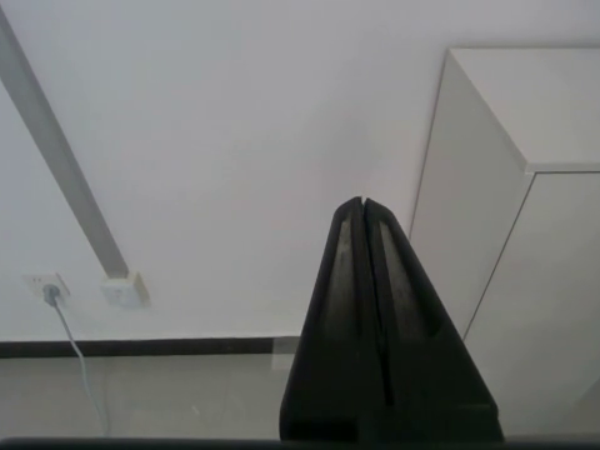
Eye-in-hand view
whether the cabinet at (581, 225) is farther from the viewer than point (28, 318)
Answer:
No
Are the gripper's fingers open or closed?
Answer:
Closed
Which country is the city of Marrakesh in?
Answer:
Morocco
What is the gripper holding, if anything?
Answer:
Nothing
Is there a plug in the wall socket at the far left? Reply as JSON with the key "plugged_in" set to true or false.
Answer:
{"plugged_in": true}
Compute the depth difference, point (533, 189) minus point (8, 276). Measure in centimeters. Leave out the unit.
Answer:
-47.4
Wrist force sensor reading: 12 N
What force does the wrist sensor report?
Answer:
12 N
